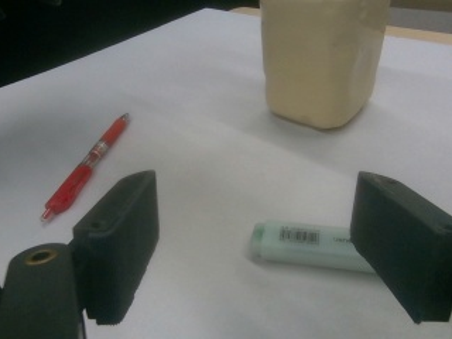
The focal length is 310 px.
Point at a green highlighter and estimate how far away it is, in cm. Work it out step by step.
Position in the image: (310, 246)
Endpoints: (311, 264), (315, 225)
Span in pixels = √((315 − 311)² + (264 − 225)²) = 39 px
Physical span ≈ 2.3 cm
Depth = focal length × physical span / span in pixels = 310 × 2.3 / 39 = 18.3 cm
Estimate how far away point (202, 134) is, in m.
0.300
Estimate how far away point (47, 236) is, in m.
0.228
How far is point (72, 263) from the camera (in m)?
0.063
